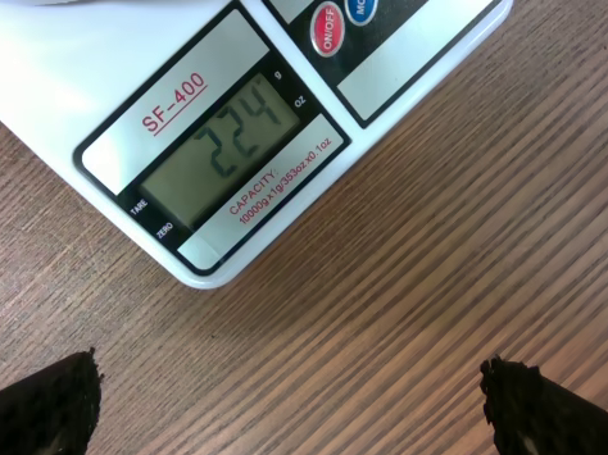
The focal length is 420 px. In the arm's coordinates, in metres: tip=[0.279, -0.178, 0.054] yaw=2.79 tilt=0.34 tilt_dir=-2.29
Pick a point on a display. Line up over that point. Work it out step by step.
Display: pixel (228, 146)
Where the gripper would land: (279, 294)
Offset right in the image ~ -0.018 m
Offset up in the image ~ 0.054 m
Image right, in the arm's axes = (cos(yaw), sin(yaw)) = (cos(2.79), sin(2.79)) = (-0.939, 0.344)
Image up, in the arm's axes = (-sin(yaw), cos(yaw)) = (-0.344, -0.939)
Move = offset right * image right + offset up * image up = -0.018 * (-0.939, 0.344) + 0.054 * (-0.344, -0.939) = (-0.002, -0.057) m
Goal = tip + move = (0.279, -0.178) + (-0.002, -0.057) = (0.277, -0.235) m
Distance to move = sqrt((-0.002)**2 + (-0.057)**2) = 0.057 m
Lined up before the move (within 0.02 m)? 0.057 >= 0.02, so no
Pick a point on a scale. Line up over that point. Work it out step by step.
Scale: pixel (200, 107)
Where the gripper would land: (279, 294)
Offset right in the image ~ -0.026 m
Offset up in the image ~ 0.066 m
Image right, in the arm's axes = (cos(yaw), sin(yaw)) = (cos(2.79), sin(2.79)) = (-0.939, 0.344)
Image up, in the arm's axes = (-sin(yaw), cos(yaw)) = (-0.344, -0.939)
Move = offset right * image right + offset up * image up = -0.026 * (-0.939, 0.344) + 0.066 * (-0.344, -0.939) = (0.002, -0.071) m
Goal = tip + move = (0.279, -0.178) + (0.002, -0.071) = (0.281, -0.249) m
Distance to move = sqrt(0.002**2 + (-0.071)**2) = 0.071 m
Lined up before the move (within 0.02 m)? 0.071 >= 0.02, so no
